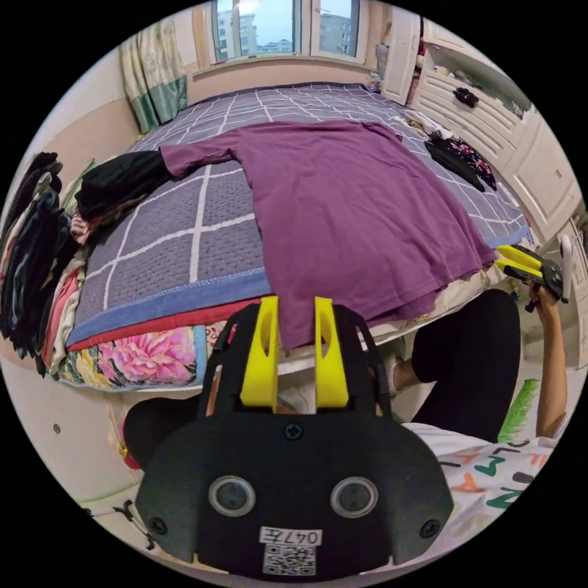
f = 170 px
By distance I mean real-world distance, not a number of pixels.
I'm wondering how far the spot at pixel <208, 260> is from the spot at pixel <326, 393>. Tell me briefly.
About 9 inches apart.
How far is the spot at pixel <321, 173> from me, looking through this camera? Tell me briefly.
Roughly 11 inches from the viewpoint.
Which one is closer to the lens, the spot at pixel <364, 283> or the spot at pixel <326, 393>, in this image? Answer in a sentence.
Pretty sure it's the spot at pixel <326, 393>.
